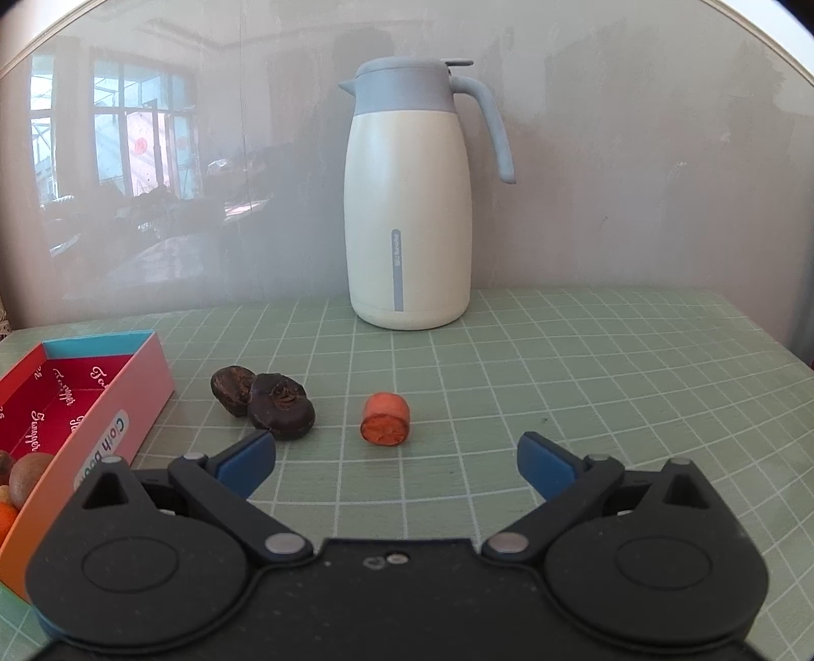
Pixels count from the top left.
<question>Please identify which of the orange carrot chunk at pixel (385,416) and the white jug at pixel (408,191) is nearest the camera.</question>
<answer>The closer one is the orange carrot chunk.</answer>
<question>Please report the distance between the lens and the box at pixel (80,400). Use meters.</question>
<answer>It's about 0.268 m away.</answer>
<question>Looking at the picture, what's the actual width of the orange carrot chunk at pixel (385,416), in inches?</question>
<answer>1.1 in wide.</answer>
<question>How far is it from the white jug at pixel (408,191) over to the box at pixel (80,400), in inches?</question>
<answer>They're about 14.6 in apart.</answer>
